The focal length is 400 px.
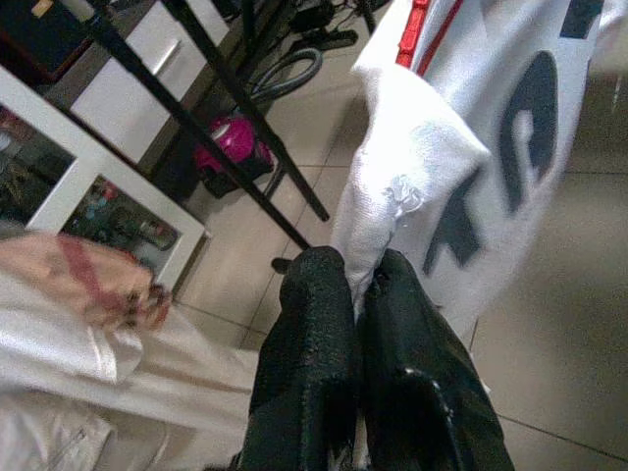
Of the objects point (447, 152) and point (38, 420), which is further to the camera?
point (38, 420)

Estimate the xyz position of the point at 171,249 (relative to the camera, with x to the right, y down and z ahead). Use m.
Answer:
(-0.443, 0.046, 1.201)

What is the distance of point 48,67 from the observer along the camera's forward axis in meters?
0.922

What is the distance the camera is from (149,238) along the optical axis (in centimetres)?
114.1

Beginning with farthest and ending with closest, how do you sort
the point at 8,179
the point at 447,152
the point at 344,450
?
1. the point at 8,179
2. the point at 447,152
3. the point at 344,450

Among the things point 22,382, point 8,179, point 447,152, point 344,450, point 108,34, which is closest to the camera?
point 344,450

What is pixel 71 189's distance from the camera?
93.2 cm

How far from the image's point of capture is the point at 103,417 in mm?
454

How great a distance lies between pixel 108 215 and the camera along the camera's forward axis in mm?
1040

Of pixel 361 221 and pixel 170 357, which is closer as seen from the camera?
pixel 361 221

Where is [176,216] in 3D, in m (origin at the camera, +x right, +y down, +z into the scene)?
(-0.422, -0.054, 1.184)

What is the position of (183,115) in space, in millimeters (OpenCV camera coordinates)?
(-204, -180, 604)

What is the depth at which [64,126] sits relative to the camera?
0.899 m

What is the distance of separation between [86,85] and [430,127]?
1083 millimetres

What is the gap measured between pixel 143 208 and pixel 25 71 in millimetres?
410

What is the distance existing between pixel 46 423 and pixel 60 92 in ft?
2.641

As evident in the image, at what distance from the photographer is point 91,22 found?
0.476 m

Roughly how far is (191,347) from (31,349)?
22.3 cm

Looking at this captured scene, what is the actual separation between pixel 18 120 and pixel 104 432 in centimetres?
75.8

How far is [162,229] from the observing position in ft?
3.840

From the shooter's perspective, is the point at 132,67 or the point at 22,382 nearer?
the point at 22,382

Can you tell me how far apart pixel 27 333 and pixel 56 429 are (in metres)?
0.135

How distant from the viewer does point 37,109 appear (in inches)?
33.86
